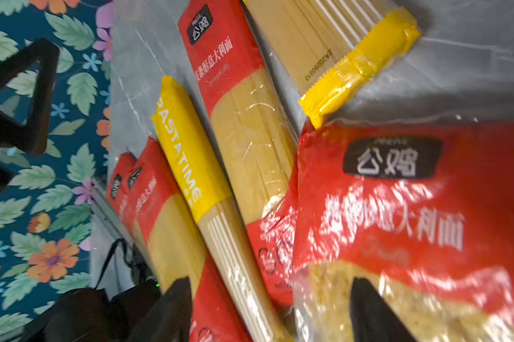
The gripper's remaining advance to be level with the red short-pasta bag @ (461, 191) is 4 centimetres.
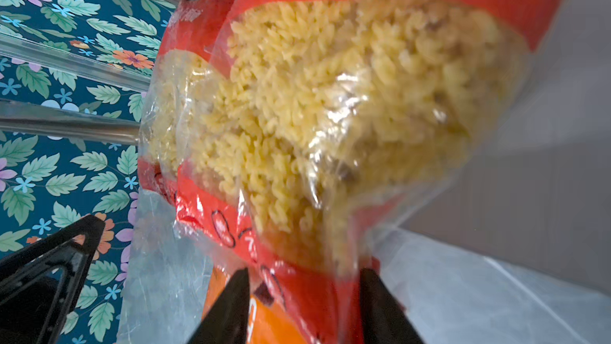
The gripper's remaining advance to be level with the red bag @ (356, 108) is 3 centimetres.
